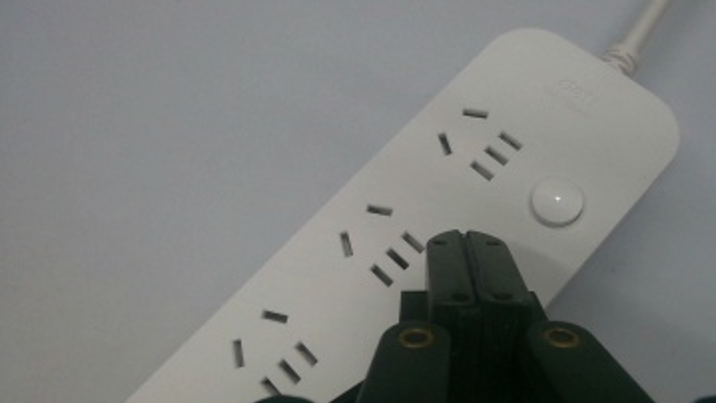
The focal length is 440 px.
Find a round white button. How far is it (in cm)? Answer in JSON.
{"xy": [555, 194], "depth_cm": 12.0}
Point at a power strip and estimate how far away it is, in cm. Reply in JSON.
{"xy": [529, 154], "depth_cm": 12.6}
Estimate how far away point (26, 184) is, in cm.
18.1
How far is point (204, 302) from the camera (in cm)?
15.7
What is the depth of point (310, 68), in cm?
18.2
